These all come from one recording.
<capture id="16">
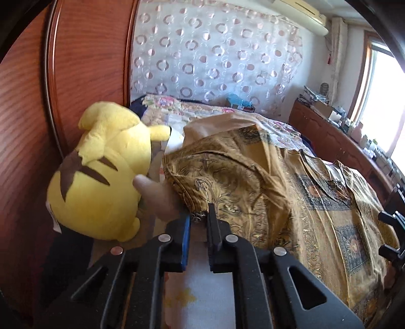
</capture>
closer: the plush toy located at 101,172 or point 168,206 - point 168,206
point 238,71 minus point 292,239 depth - 147.6 cm
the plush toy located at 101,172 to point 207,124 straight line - 23.8 cm
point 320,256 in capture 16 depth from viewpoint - 13.2 cm
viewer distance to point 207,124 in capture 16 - 28.9 cm
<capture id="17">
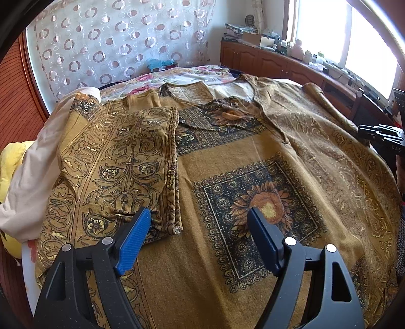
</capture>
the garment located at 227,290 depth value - 8.2 cm
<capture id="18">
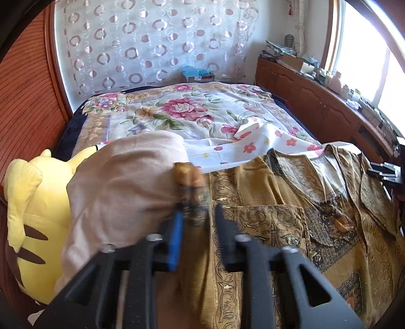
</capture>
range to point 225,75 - 165.8 cm
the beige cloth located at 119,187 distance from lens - 12.5 cm
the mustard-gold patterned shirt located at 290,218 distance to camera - 15.1 cm
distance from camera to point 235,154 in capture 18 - 55.7 cm
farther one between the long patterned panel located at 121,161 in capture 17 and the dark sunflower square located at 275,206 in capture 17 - the long patterned panel
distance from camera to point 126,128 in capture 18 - 65.3 cm
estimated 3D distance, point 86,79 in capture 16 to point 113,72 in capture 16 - 27.4 cm
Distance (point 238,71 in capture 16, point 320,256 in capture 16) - 202.4 cm
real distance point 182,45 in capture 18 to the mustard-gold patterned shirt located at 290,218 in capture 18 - 183.9 cm
